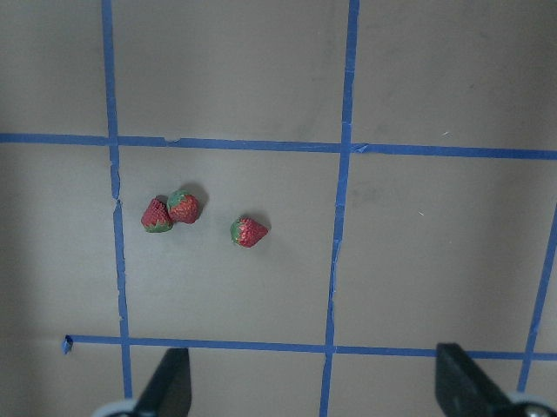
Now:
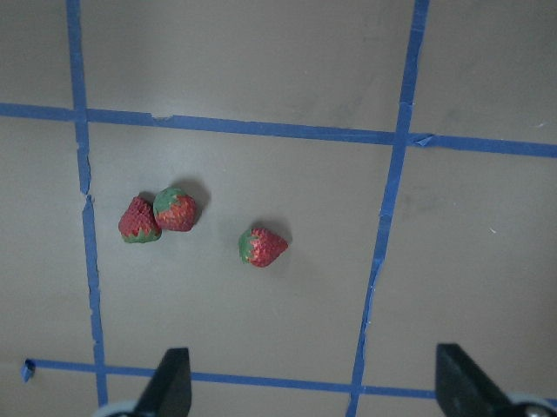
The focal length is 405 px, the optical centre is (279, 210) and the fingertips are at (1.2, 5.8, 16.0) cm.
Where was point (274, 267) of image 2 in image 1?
[258, 248]
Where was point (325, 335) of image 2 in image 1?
[301, 304]
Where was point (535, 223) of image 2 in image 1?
[452, 206]
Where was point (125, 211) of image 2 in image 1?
[146, 209]
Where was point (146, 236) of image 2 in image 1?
[162, 226]
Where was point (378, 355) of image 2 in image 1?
[344, 319]
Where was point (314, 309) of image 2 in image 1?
[291, 282]
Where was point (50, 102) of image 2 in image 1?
[91, 133]
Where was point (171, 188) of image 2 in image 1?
[180, 190]
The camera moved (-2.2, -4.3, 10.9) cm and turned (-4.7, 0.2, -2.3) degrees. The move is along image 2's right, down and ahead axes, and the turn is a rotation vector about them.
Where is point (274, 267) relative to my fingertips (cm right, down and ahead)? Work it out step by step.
Same point in image 1: (258, 248)
Lens distortion: small
Corrected for the turn = (258, 248) rotated by (4.7, -0.2, 2.3) degrees = (256, 214)
Parallax in y = 214 - 267 = -53 px
Pixels from centre = 214 - 210 = 4 px
Depth = (focal length · move down - pixels from centre · move ahead) / parallax = (405 · (-4.3) - 4 · 10.9) / (-53) = (-1741.5 - 43.6) / (-53) = -1785.1 / (-53) = 33.7 cm
Right of the camera = (x - centre x) · depth / focal length = (274 - 279) · 33.7 / 405 = -0.4 cm
Down from the camera = (y - centre y) · depth / focal length = (267 - 210) · 33.7 / 405 = 4.7 cm
From the fingertips = (right, down, depth) - fingertips = (-0.4, 4.7, 33.7) - (1.2, 5.8, 16.0) = (-1.6, -1.1, 17.7) cm
Between the fingers? no
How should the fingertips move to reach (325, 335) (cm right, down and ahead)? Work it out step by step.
Same point in image 1: (301, 304)
Lens distortion: small
Corrected for the turn = (301, 304) rotated by (4.7, -0.2, 2.3) degrees = (296, 270)
Parallax in y = 270 - 335 = -65 px
Pixels from centre = 270 - 210 = 60 px
Depth = (focal length · move down - pixels from centre · move ahead) / parallax = (405 · (-4.3) - 60 · 10.9) / (-65) = (-1741.5 - 654) / (-65) = -2395.5 / (-65) = 36.9 cm
Right of the camera ≈ 4.1 cm
Down from the camera ≈ 11.5 cm
From the fingertips = (right, down, depth) - fingertips = (4.1, 11.5, 36.9) - (1.2, 5.8, 16.0) = (2.9, 5.7, 20.9) cm
Between the fingers? no
